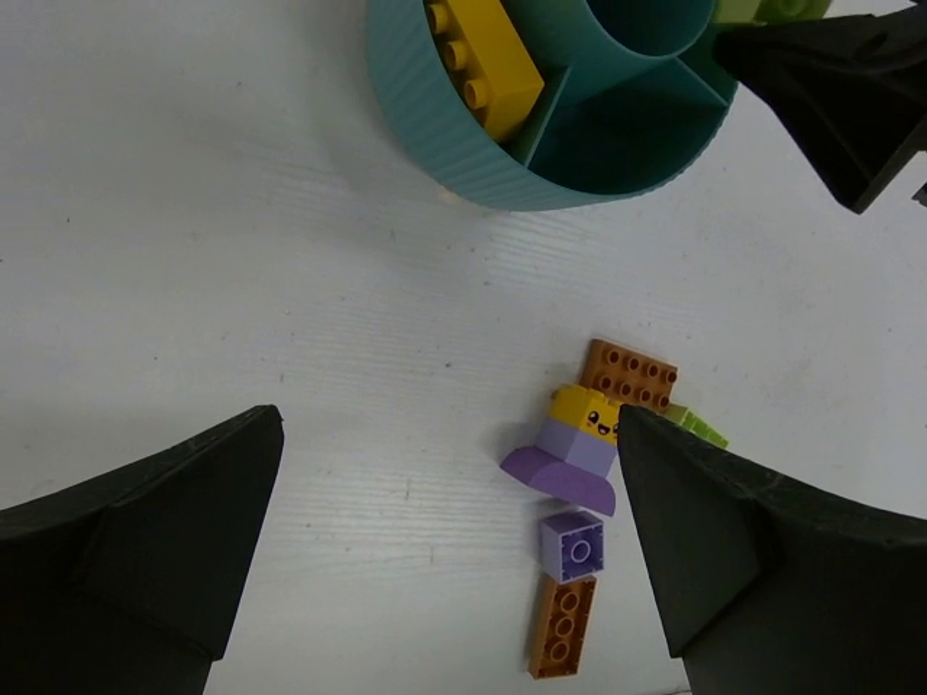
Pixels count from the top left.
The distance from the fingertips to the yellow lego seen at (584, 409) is 0.173 m.
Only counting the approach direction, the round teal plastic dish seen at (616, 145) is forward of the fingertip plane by 0.177 m.
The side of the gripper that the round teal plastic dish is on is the right.
